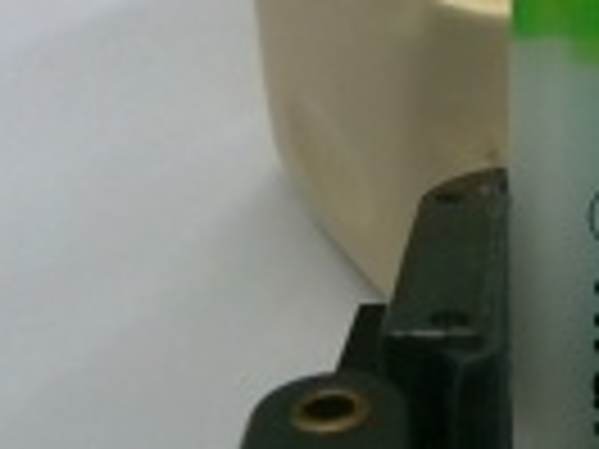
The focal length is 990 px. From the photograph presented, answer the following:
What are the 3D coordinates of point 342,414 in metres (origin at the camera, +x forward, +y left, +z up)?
(0.072, -0.003, -0.014)

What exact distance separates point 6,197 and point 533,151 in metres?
0.22

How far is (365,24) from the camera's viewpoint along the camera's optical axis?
0.18 metres

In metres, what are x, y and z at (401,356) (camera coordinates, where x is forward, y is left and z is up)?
(0.073, -0.008, -0.010)

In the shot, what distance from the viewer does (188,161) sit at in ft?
0.94

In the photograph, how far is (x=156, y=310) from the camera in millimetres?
259

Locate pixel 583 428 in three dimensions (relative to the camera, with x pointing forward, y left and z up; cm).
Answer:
(8.5, -2.5, -1.8)

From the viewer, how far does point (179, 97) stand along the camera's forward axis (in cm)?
30.0

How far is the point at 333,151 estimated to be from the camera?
8.76 inches

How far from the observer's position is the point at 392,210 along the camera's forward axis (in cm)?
21.1

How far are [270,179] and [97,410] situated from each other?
7.5cm

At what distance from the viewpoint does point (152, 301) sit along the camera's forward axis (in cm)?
26.1

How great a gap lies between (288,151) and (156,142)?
0.174ft

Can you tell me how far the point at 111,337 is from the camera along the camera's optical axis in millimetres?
255

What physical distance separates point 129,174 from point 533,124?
210mm

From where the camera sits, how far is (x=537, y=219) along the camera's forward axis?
8.5cm
